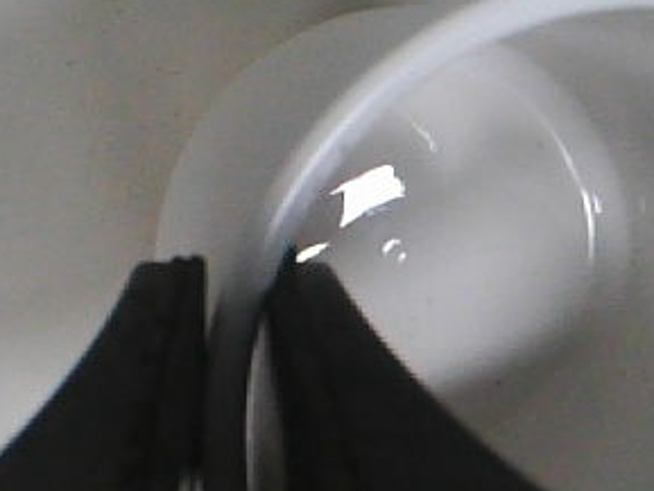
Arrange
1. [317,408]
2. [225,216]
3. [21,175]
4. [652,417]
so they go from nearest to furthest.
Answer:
1. [317,408]
2. [225,216]
3. [652,417]
4. [21,175]

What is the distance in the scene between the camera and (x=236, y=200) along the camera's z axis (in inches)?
4.47

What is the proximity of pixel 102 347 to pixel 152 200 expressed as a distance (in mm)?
113

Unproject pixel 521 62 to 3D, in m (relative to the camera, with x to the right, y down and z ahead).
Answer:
(0.033, -0.031, 0.189)

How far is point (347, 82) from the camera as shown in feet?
0.356

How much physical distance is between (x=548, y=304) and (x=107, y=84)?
3.50 inches

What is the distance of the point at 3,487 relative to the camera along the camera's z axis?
76 millimetres

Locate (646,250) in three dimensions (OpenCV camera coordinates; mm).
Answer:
(52, 0, 189)

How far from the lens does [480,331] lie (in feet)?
0.664

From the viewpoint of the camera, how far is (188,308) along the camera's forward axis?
0.354 ft

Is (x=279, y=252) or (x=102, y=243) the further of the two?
(x=102, y=243)

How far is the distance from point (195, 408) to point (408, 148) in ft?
0.338

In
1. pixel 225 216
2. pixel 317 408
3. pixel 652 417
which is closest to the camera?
pixel 317 408

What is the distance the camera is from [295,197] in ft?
0.353

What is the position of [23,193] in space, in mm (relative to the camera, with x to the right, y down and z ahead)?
(-56, -9, 202)

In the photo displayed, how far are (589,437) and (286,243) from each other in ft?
0.312

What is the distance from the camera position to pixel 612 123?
0.185 meters

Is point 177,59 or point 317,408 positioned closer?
point 317,408

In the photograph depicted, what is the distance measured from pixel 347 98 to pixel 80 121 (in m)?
0.109

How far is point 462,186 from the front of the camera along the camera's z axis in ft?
0.649

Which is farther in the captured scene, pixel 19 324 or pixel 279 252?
pixel 19 324

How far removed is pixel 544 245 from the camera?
0.200 meters

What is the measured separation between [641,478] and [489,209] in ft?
0.160
